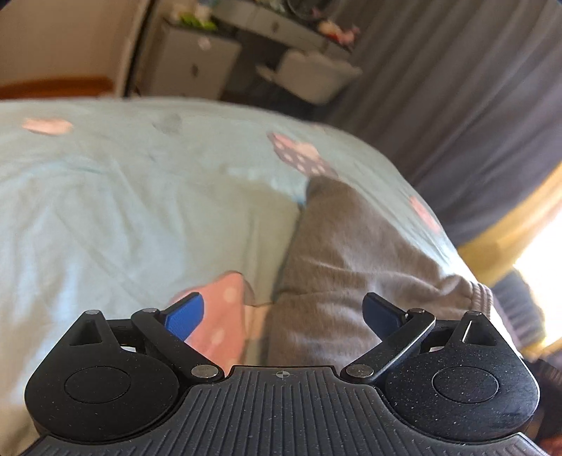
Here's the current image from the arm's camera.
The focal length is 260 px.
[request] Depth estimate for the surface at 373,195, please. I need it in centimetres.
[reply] 53 centimetres
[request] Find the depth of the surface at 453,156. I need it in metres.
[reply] 1.05 metres
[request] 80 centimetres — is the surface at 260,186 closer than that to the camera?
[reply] yes
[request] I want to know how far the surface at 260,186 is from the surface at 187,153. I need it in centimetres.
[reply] 11 centimetres
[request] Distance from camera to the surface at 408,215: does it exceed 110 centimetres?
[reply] no
